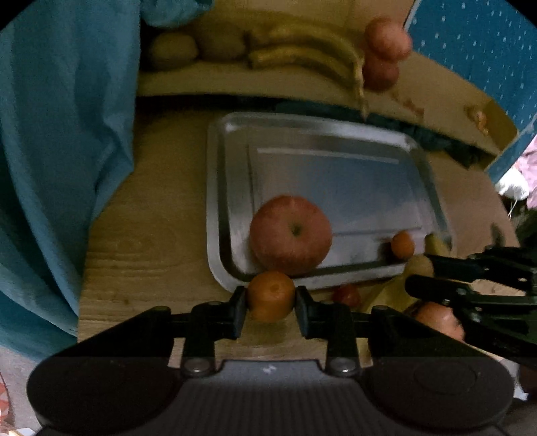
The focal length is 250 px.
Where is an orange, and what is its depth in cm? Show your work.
Pixel: (271, 296)
Edge pixels: (271, 270), (271, 323)
Span in pixels = 323 - 270 = 53 px
True span: about 3.2 cm
Depth = focal length * true span / span in pixels = 250 * 3.2 / 53 = 15.1 cm
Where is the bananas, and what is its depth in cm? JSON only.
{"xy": [302, 55], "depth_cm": 25.2}
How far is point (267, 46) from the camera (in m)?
0.235
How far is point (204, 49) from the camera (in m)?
0.228
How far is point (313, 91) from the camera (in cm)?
25.4
